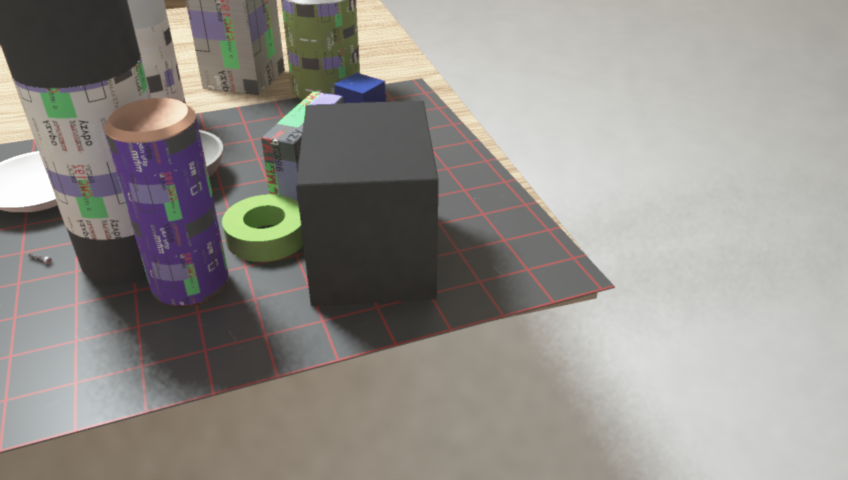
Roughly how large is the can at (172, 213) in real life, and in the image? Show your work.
Physical size ~ 13.9 cm
Edges: (144, 99), (195, 304)
Apparent size = sqrt((195 - 144)**2 + (304 - 99)**2) = 211 px
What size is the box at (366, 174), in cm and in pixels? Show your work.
Physical size ~ 14.4 cm
Edges: (364, 103), (371, 302)
Apparent size = sqrt((371 - 364)**2 + (302 - 103)**2) = 199 px
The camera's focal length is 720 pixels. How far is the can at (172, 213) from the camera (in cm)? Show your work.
Depth = focal length * physical size / apparent size = 720 * 13.9 / 211 = 47.4 cm
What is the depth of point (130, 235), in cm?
48.9
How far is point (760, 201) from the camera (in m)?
1.795
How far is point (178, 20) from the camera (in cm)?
94.9
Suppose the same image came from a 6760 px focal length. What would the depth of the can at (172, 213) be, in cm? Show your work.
Depth = focal length * physical size / apparent size = 6760 * 13.9 / 211 = 445.3 cm
